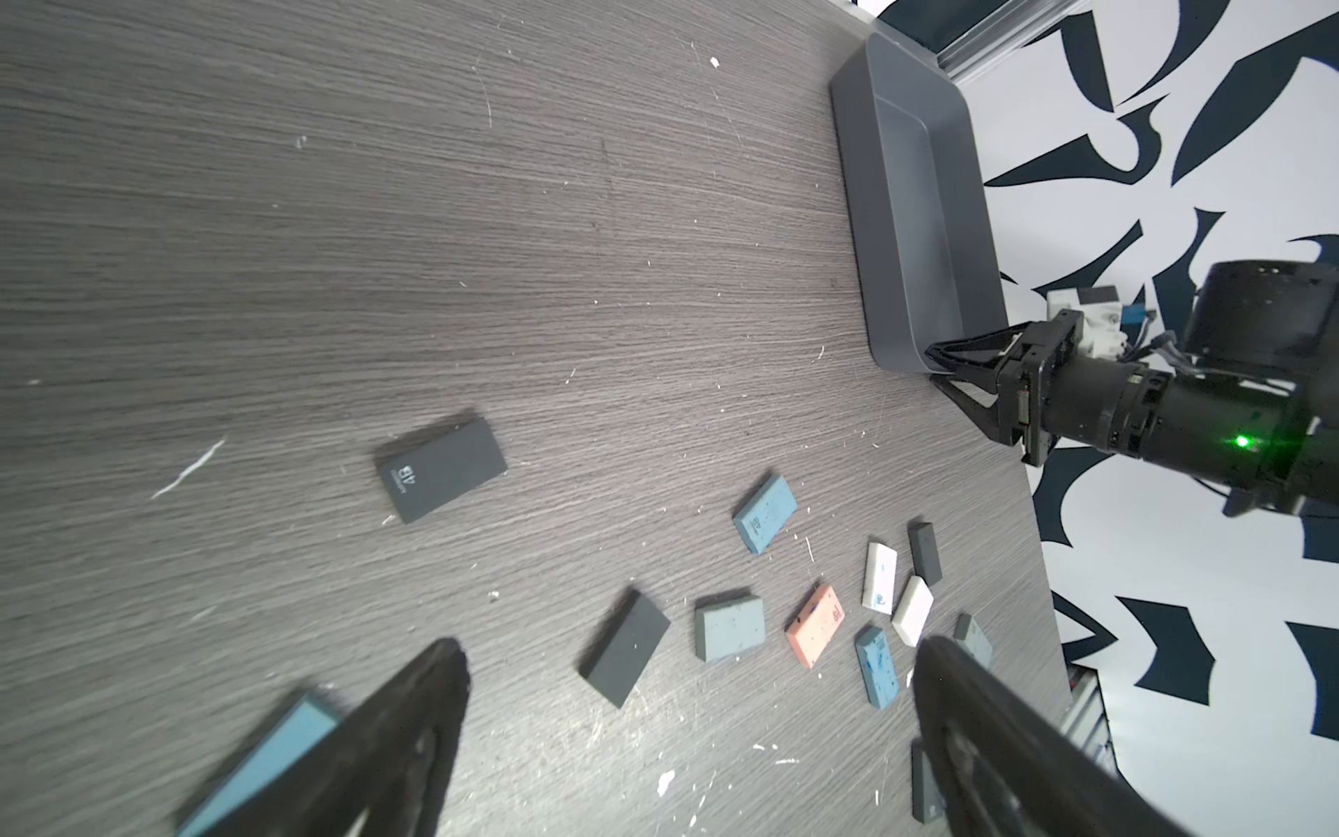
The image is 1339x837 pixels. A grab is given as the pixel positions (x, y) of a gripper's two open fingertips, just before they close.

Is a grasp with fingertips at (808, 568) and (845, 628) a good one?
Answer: Yes

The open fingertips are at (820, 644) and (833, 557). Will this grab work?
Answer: No

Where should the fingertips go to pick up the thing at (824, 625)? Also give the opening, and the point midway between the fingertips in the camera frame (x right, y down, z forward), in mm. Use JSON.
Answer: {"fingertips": [[797, 592], [828, 649]], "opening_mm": 47, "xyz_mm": [89, 139, 317]}

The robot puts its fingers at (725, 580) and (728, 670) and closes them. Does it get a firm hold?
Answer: Yes

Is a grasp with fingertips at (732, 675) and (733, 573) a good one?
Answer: Yes

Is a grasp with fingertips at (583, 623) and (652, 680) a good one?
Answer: Yes

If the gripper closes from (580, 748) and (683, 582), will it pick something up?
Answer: Yes

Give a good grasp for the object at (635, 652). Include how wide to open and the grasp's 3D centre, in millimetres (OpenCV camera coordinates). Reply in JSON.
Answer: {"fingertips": [[591, 616], [653, 673]], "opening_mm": 48, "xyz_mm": [-30, 116, 238]}

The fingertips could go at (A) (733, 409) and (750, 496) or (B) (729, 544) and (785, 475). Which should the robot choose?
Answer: B

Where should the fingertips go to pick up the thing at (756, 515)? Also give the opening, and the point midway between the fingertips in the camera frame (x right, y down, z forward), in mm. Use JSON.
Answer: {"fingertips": [[744, 480], [778, 543]], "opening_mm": 48, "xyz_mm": [52, 66, 304]}

